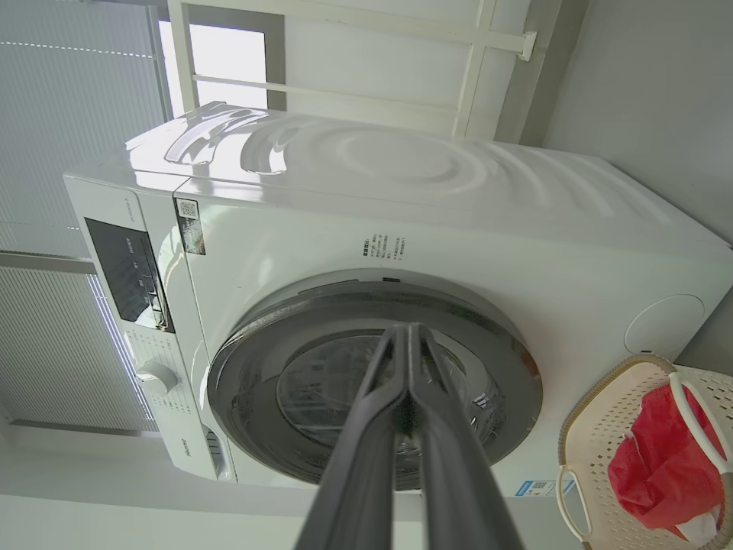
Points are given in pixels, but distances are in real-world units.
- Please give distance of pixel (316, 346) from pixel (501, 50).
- 101.6 centimeters.
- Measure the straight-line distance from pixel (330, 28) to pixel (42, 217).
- 128.6 centimeters.
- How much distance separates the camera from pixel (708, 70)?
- 49.8 centimeters.
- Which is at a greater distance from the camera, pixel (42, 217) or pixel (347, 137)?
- Pixel (42, 217).
